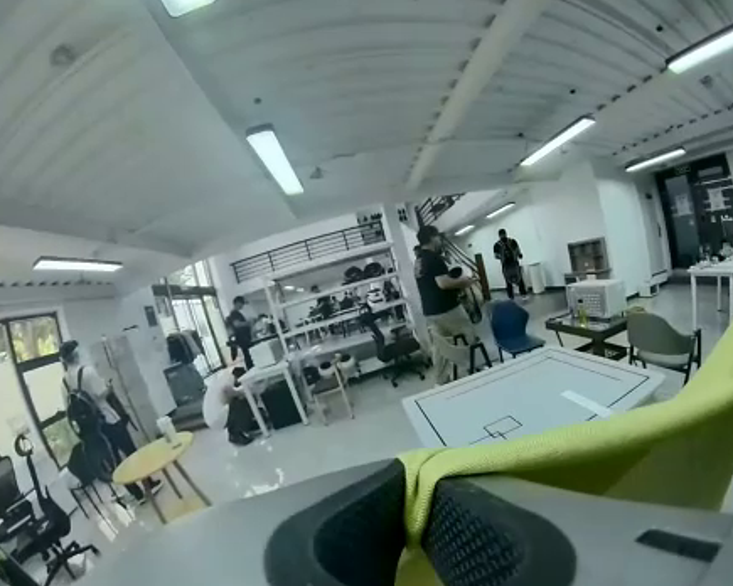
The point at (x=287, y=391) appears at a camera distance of 3.41 m.
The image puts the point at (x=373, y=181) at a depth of 4.58 m.
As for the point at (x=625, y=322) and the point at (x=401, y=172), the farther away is the point at (x=401, y=172).
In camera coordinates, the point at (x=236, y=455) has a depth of 2.84 m.
